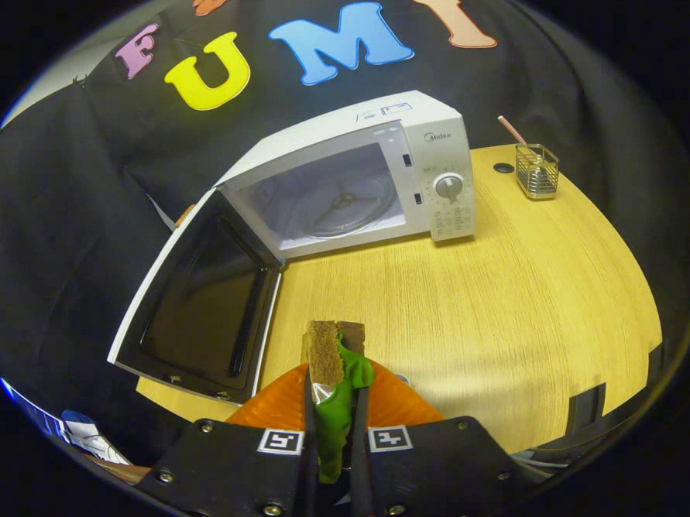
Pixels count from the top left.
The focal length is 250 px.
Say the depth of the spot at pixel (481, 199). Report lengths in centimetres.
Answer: Approximately 45.4 cm.
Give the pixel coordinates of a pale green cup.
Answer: No pale green cup in this image.
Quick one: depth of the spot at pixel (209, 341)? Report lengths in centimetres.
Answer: Approximately 28.1 cm.
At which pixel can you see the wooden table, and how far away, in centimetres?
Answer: (491, 301), 31.0 cm
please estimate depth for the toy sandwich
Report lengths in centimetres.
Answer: Approximately 11.6 cm.
